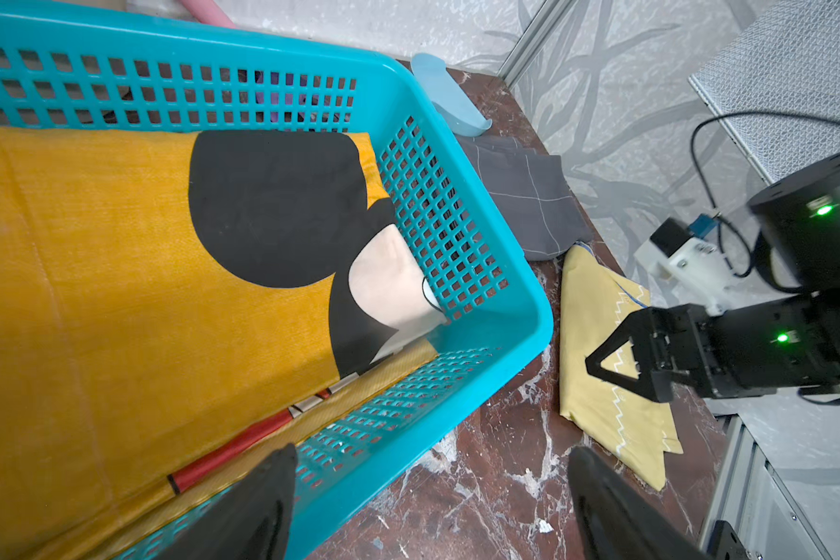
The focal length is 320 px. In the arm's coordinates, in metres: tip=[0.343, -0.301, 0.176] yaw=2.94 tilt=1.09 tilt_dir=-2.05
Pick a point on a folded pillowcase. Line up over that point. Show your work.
Folded pillowcase: pixel (98, 271)
Spot straight below the gripper: (366, 472)
Gap right in the picture ≈ -0.144 m
Gap up in the picture ≈ 0.092 m
Picture right, in the arm's axes = (cos(yaw), sin(yaw)) = (cos(2.94), sin(2.94)) = (-0.980, 0.200)
Picture up, in the arm's axes = (-sin(yaw), cos(yaw)) = (-0.200, -0.980)
Move = gap right × picture right + gap up × picture up = -0.144 × (-0.980, 0.200) + 0.092 × (-0.200, -0.980) = (0.123, -0.119) m
Target = tip + move = (0.343, -0.301) + (0.123, -0.119) = (0.466, -0.420) m
Distance to move = √(0.123² + (-0.119)²) = 0.171 m
Lined up before moving (within 0.02 m)? 0.171 ≥ 0.02, so no
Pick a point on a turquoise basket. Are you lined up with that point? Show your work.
Turquoise basket: pixel (509, 335)
Spot straight below the gripper: (366, 472)
Gap right in the picture ≈ 0.106 m
Gap up in the picture ≈ 0.085 m
Picture right, in the arm's axes = (cos(yaw), sin(yaw)) = (cos(2.94), sin(2.94)) = (-0.980, 0.200)
Picture up, in the arm's axes = (-sin(yaw), cos(yaw)) = (-0.200, -0.980)
Move = gap right × picture right + gap up × picture up = 0.106 × (-0.980, 0.200) + 0.085 × (-0.200, -0.980) = (-0.121, -0.062) m
Target = tip + move = (0.343, -0.301) + (-0.121, -0.062) = (0.222, -0.363) m
Distance to move = √((-0.121)² + (-0.062)²) = 0.136 m
Lined up (within 0.02 m)? 0.136 ≥ 0.02, so no
